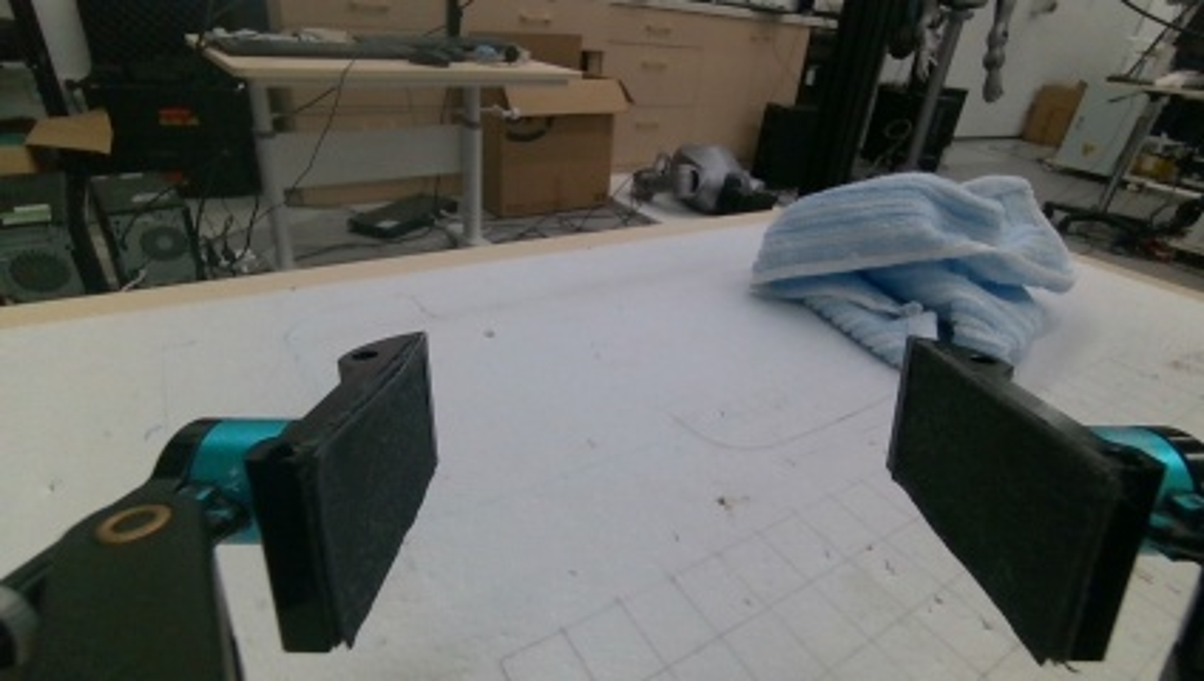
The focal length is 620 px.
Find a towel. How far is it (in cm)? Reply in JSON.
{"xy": [912, 253], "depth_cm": 34.5}
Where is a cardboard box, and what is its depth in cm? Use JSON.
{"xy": [1054, 103], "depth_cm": 439.6}
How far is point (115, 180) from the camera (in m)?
1.382
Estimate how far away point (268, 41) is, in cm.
133.0
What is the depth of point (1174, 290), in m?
0.483
